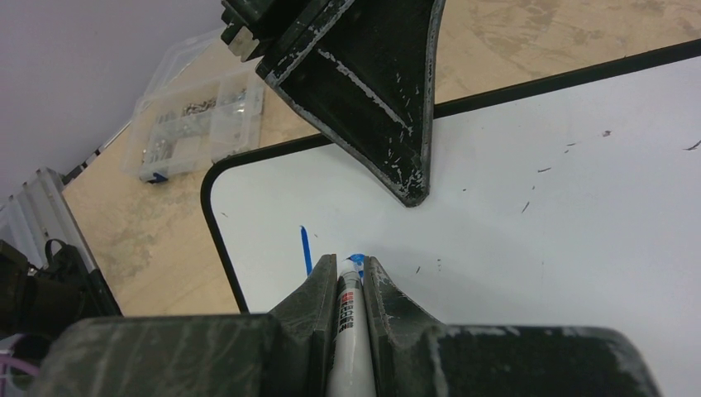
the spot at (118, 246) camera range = 48.0 cm
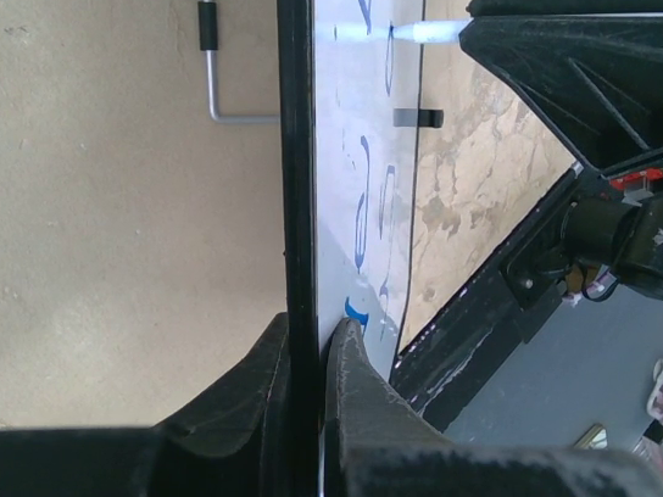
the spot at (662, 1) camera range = 16.9 cm
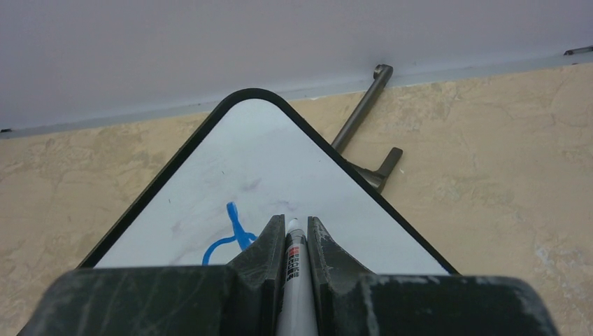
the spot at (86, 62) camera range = 49.4 cm
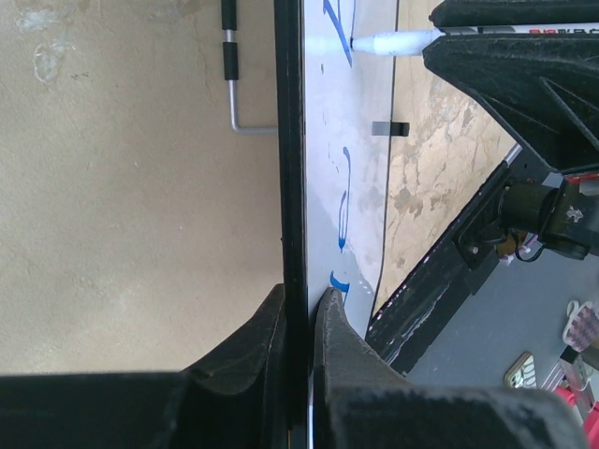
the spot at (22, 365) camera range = 28.6 cm
